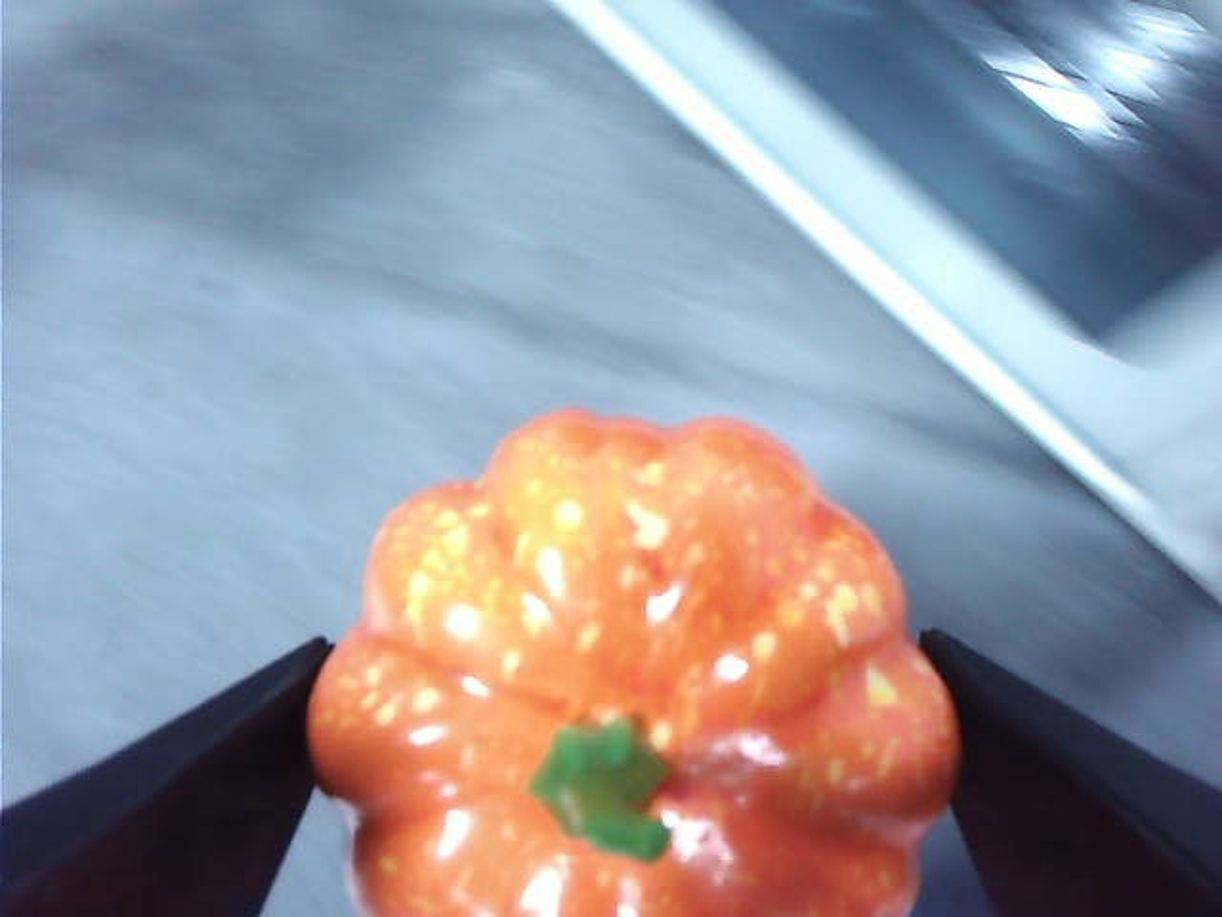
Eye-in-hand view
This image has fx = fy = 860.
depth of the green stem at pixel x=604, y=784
Roughly 91 millimetres from the viewpoint.
